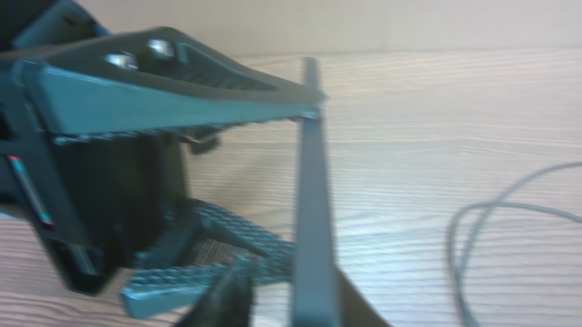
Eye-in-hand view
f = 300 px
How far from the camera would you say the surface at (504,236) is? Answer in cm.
~31.4 cm.

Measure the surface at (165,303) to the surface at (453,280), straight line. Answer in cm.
~29.2 cm.

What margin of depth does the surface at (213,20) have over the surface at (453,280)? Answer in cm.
~12.4 cm.

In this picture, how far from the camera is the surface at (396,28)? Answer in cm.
~41.4 cm.

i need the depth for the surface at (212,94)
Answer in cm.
~8.6 cm.

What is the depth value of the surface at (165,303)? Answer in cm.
~12.6 cm.

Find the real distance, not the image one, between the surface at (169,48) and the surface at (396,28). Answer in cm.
~39.5 cm.

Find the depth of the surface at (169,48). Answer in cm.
~10.4 cm.

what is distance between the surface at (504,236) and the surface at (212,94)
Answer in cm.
~35.6 cm.

